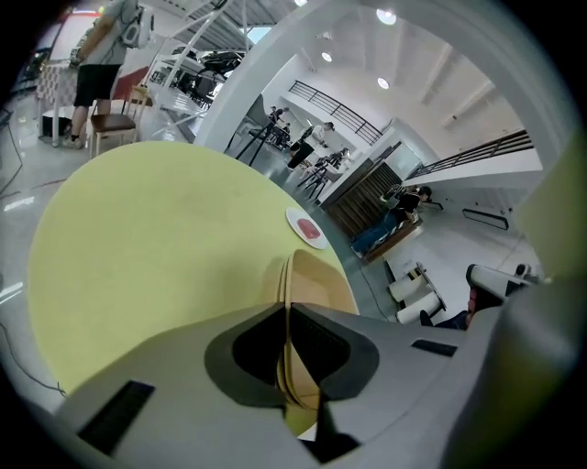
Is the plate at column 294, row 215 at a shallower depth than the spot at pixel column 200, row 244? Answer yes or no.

No.

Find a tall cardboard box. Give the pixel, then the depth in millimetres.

No tall cardboard box in view.

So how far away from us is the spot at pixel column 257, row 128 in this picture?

1257 millimetres.

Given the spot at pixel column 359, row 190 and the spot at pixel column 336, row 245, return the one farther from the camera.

The spot at pixel column 359, row 190.

